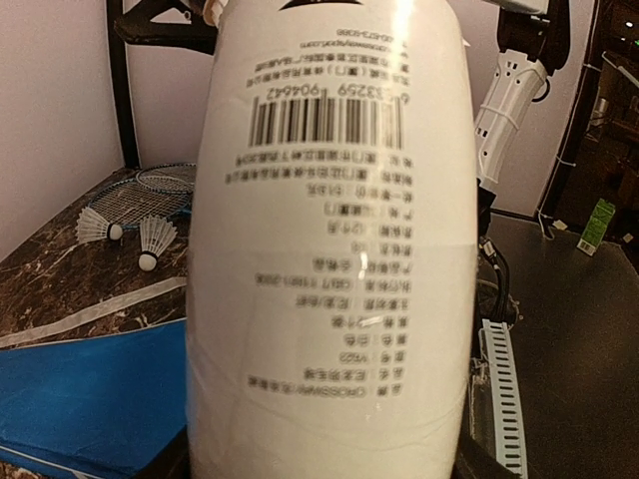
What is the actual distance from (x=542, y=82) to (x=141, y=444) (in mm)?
607

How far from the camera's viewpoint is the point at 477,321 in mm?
419

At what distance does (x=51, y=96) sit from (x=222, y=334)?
0.767 meters

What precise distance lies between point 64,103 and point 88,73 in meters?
0.099

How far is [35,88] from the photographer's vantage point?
0.475 m

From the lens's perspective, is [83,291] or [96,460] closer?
[96,460]

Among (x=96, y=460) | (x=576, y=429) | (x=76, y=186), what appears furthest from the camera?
(x=76, y=186)

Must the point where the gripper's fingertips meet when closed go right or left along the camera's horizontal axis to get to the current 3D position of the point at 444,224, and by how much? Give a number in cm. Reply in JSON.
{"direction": "right", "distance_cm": 1.9}

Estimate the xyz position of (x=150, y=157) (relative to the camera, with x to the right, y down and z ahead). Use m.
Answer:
(-0.427, -0.222, 0.826)

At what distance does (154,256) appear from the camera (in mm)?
466

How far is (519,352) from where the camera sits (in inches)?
14.67

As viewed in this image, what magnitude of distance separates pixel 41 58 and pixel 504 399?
3.087 ft

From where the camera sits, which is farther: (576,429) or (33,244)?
(33,244)

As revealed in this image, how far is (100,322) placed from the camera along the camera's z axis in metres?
0.380

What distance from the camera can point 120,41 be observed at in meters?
0.630

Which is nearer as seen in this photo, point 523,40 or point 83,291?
point 523,40

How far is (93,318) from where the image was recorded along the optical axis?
0.383 meters

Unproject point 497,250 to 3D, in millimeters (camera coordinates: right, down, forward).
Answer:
(314, 17, 518)

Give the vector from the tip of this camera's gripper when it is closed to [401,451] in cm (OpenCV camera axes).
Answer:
(1.3, -1.9, -4.4)

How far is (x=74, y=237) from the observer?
52.4 cm

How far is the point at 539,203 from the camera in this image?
64.3 centimetres

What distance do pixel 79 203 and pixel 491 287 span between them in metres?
0.803

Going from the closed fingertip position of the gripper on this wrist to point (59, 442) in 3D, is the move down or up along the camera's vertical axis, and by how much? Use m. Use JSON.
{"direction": "down", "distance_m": 0.135}

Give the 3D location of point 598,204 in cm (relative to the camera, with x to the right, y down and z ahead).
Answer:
(58.5, -7.5, 52.4)

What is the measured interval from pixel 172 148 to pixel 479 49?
734mm

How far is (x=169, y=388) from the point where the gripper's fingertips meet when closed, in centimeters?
27.7

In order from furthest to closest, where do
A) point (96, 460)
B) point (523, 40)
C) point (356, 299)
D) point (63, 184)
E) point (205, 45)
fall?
point (63, 184)
point (523, 40)
point (96, 460)
point (205, 45)
point (356, 299)
